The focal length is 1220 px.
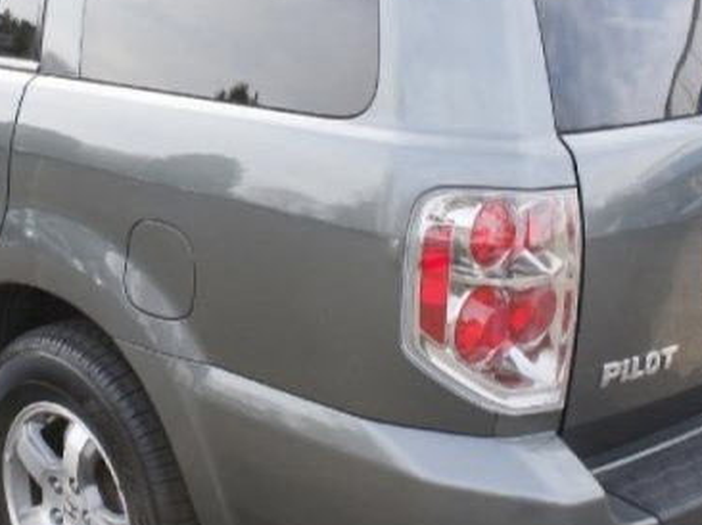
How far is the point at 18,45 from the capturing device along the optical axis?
9.12ft

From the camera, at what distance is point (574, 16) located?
7.24 feet

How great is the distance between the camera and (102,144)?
247 centimetres

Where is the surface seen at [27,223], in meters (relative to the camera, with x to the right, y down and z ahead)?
(-0.72, -0.08, 2.64)

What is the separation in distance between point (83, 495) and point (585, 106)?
1391 millimetres

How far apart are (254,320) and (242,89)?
0.45 metres

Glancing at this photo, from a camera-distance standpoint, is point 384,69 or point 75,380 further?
point 75,380

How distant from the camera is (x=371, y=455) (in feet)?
7.07

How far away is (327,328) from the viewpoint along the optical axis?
85.2 inches

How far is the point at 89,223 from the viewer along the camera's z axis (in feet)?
8.19

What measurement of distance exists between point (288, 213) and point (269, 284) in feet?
0.45

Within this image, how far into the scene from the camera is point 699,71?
95.4 inches

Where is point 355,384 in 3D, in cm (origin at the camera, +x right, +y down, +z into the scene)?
(1, 21, 216)

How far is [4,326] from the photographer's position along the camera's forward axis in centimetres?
295

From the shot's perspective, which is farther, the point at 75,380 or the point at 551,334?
the point at 75,380

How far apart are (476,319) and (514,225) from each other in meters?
0.17

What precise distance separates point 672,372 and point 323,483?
2.27 ft

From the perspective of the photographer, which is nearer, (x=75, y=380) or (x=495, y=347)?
(x=495, y=347)

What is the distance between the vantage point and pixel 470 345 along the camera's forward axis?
211 cm

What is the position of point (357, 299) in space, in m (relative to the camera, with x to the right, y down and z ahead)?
(0.01, 0.06, 2.12)

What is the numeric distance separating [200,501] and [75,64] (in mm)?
983
